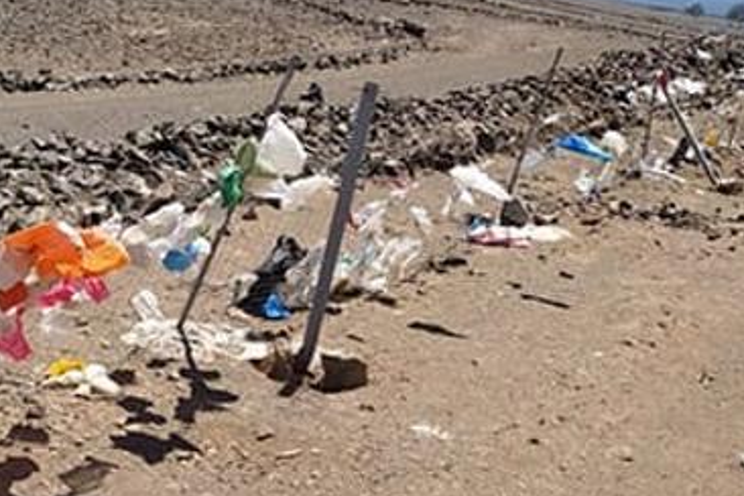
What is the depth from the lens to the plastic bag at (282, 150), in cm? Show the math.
Opposite edges: (280, 113), (280, 179)
Physical size across the line of sight ≈ 35.8 cm
Size in pixels = 179 - 113 = 66 px
Focal length ≈ 1380 px
Depth = focal length × physical size / size in pixels = 1380 × 35.8 / 66 = 748.5 cm
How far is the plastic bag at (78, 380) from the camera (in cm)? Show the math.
Opposite edges: (45, 372), (121, 389)
Physical size across the line of sight ≈ 39.6 cm
Size in pixels = √((121 - 45)² + (389 - 372)²) = 78 px
Depth = focal length × physical size / size in pixels = 1380 × 39.6 / 78 = 700.6 cm
